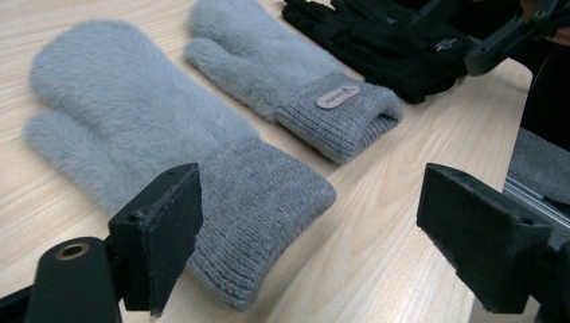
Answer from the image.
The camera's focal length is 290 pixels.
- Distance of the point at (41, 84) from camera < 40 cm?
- Yes.
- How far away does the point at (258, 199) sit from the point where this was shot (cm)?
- 14.1 cm.
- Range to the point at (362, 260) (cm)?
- 16.3 cm.
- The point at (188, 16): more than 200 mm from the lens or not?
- Yes.
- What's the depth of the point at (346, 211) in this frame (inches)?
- 7.2 in.
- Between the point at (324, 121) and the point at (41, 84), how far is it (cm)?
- 17.9 cm.
